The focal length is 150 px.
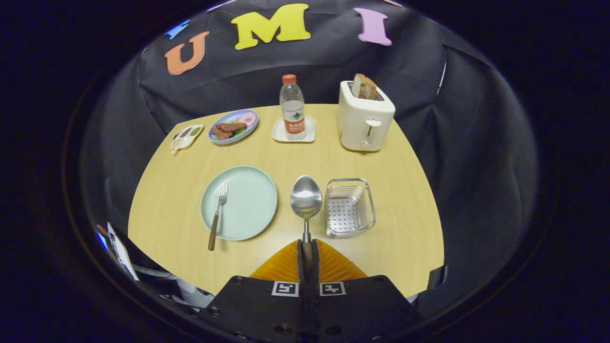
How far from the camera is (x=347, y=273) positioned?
0.253ft

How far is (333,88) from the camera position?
603 mm

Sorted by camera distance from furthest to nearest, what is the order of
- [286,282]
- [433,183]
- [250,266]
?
[433,183], [250,266], [286,282]

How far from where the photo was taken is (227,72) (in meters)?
0.475

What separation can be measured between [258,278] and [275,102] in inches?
31.16

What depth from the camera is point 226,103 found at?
642 millimetres

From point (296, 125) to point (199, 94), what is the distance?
26.48 inches

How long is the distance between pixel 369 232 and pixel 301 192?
0.221 metres

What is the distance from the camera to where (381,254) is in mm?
256

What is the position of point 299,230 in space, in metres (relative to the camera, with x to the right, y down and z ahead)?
(-0.021, 0.135, 0.303)

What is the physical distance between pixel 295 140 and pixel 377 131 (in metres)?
0.241

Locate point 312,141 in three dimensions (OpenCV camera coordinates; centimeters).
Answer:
(1.0, -11.6, 45.5)

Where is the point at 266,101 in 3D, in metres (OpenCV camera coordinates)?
(-0.217, -0.424, 0.665)

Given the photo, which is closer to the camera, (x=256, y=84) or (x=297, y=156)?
(x=297, y=156)

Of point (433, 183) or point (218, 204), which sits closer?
point (218, 204)

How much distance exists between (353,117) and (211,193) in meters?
0.419

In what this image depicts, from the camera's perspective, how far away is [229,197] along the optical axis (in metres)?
0.346

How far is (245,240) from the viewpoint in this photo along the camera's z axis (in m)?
0.287

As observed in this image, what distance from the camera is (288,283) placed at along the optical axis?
64 millimetres

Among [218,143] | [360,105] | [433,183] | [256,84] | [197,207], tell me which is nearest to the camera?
[360,105]

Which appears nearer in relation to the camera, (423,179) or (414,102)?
(423,179)

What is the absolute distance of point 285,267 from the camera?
87 mm

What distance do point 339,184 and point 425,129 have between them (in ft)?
2.369
